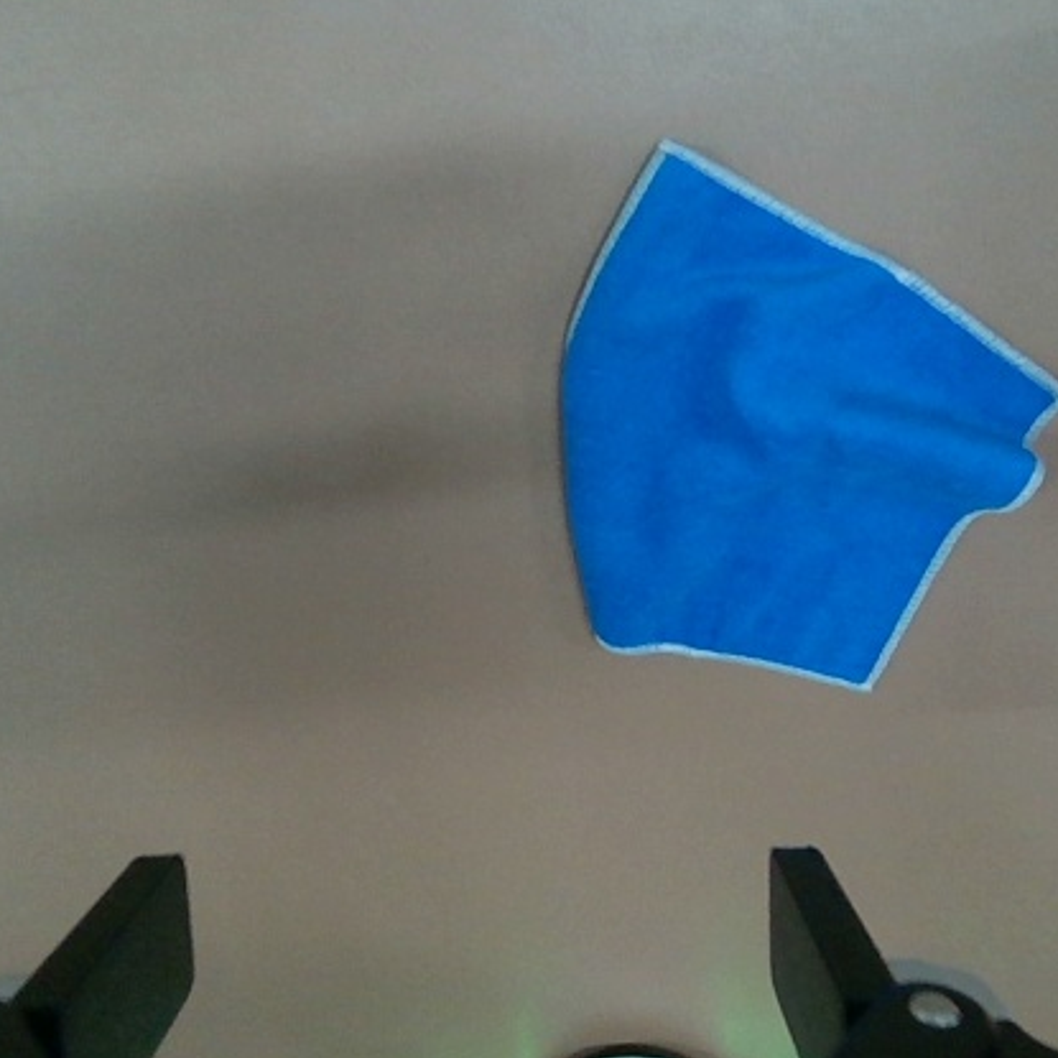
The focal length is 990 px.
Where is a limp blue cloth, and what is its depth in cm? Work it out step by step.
Position in the image: (789, 419)
Edges: (661, 649), (880, 257)
Size in the image = √((880 − 661)² + (649 − 257)²) = 449 px
Physical size ≈ 22.1 cm
Depth = focal length × physical size / size in the image = 990 × 22.1 / 449 = 48.7 cm
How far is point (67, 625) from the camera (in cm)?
53.3
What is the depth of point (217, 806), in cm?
58.2
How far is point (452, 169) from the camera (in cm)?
42.9
